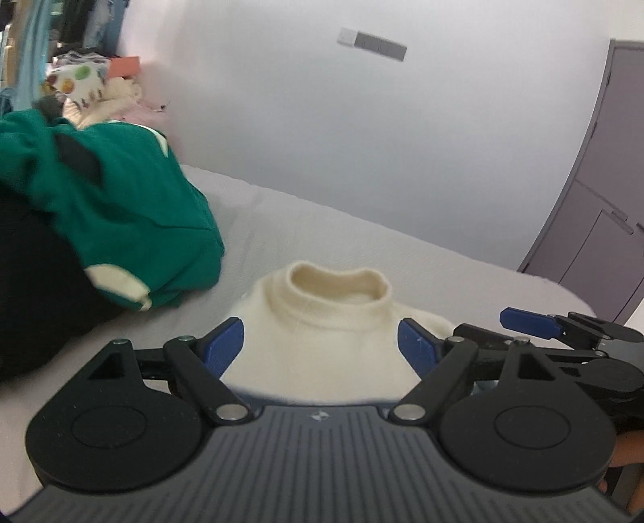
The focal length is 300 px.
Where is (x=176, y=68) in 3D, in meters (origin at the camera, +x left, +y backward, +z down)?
(0.792, -1.244, -0.991)

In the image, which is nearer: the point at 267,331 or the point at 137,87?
the point at 267,331

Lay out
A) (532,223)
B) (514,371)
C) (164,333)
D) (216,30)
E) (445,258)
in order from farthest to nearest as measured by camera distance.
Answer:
(532,223)
(216,30)
(445,258)
(164,333)
(514,371)

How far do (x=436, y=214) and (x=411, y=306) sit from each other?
3.896 ft

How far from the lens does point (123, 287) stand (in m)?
0.283

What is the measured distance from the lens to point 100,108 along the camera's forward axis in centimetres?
96.5

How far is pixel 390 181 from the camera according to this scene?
1496mm

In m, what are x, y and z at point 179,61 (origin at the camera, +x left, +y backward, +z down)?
(0.774, -1.226, -1.026)

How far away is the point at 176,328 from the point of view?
13.60 inches

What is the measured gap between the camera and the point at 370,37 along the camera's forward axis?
3.783 ft

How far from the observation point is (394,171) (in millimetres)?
1472

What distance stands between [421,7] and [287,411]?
1.641 metres

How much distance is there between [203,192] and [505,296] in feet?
2.431

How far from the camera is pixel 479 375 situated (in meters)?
0.085

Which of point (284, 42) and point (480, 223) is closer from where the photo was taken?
point (284, 42)

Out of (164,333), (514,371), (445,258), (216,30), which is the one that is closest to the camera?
(514,371)

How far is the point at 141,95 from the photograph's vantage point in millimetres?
1244

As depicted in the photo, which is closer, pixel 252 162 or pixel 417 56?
pixel 417 56

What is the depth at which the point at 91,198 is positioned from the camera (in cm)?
26.1

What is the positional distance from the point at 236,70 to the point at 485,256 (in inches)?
68.85

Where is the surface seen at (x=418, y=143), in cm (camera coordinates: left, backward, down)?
(-47.3, -139.2, -55.3)

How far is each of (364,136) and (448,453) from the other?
4.911ft

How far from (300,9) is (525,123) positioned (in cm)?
131.0
